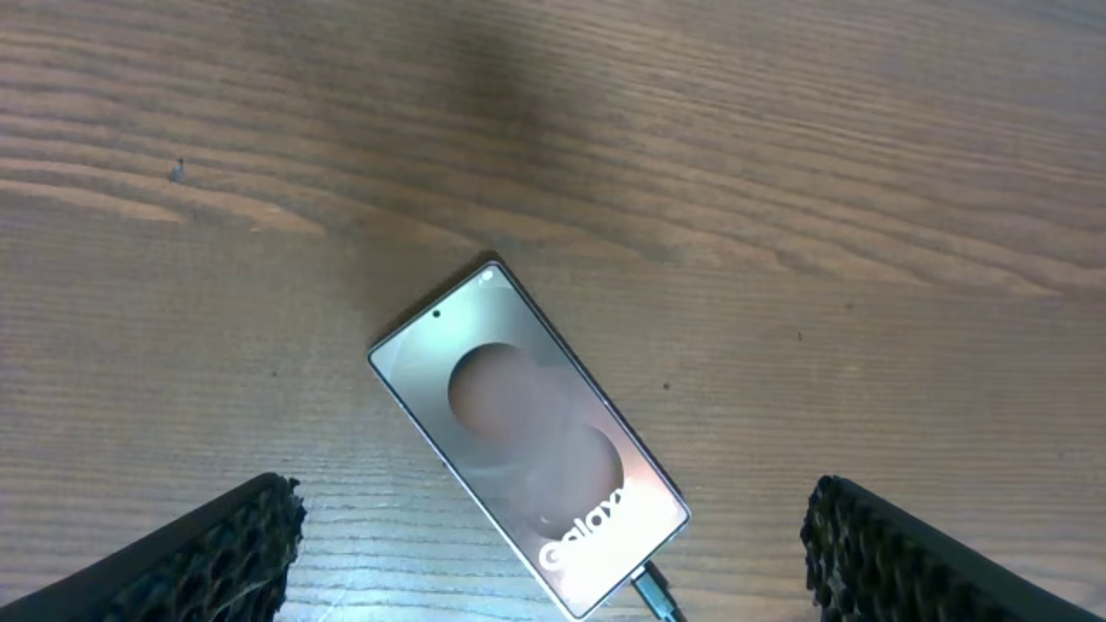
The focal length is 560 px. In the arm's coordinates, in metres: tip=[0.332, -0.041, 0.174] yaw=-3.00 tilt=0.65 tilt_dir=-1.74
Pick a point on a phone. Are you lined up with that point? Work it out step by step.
Phone: at (493, 387)
Spot straight below the gripper: (468, 436)
Offset right in the picture ≈ 0.011 m
Offset up in the picture ≈ 0.024 m
Picture right, in the arm's axes = (cos(yaw), sin(yaw)) = (cos(-3.00), sin(-3.00)) = (-0.990, -0.141)
Picture up, in the arm's axes = (-sin(yaw), cos(yaw)) = (0.141, -0.990)
Move = offset right × picture right + offset up × picture up = 0.011 × (-0.990, -0.141) + 0.024 × (0.141, -0.990) = (-0.008, -0.025) m
Target = tip + move = (0.332, -0.041) + (-0.008, -0.025) = (0.324, -0.066) m
Distance to move = √((-0.008)² + (-0.025)²) = 0.026 m
Lined up (within 0.02 m)? 0.026 ≥ 0.02, so no
